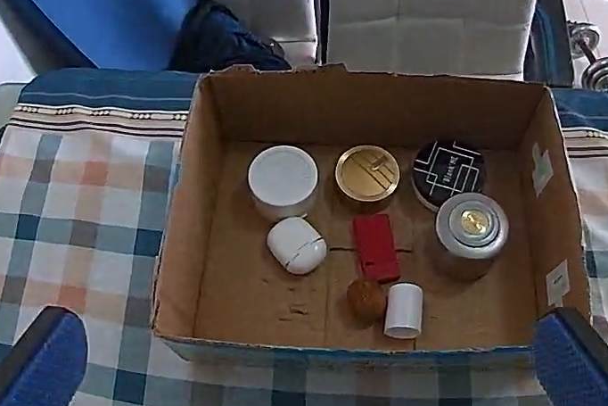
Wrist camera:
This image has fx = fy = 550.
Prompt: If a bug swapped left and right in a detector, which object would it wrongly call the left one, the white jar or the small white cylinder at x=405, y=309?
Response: the small white cylinder

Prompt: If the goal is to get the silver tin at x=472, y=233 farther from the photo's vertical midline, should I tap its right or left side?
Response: left

